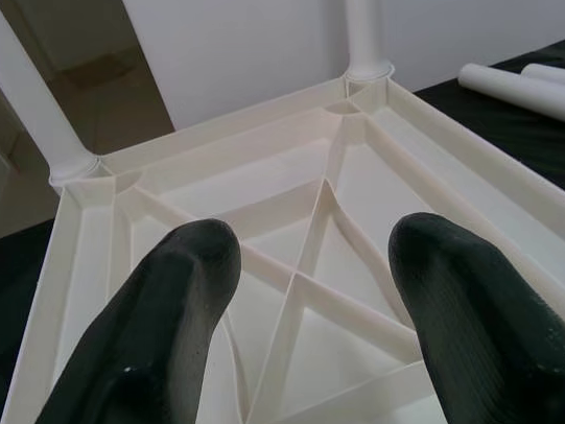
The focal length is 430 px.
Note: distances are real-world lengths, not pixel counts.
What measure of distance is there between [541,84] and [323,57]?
0.243 m

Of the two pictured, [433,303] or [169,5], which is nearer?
[433,303]

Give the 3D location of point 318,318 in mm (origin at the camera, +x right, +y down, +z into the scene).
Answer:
(22, 65, 258)

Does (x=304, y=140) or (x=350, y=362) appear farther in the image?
(x=304, y=140)

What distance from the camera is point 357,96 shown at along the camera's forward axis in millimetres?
460

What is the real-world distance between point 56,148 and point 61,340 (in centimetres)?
19.6

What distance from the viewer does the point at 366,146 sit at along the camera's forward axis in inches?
16.49

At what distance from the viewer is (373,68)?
0.453 metres

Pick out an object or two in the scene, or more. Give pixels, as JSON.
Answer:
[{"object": "crossing ribs", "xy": [296, 278]}]

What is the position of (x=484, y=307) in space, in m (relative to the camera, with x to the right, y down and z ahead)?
(0.031, 0.014, 0.064)

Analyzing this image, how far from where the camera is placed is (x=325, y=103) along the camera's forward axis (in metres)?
0.467

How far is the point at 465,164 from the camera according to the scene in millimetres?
345

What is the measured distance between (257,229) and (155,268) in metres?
0.270

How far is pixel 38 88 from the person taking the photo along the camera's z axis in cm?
37.2

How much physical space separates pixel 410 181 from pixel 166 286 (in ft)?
1.037

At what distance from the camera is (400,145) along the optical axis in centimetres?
37.3

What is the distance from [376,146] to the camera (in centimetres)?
40.5

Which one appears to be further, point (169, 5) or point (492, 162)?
point (169, 5)
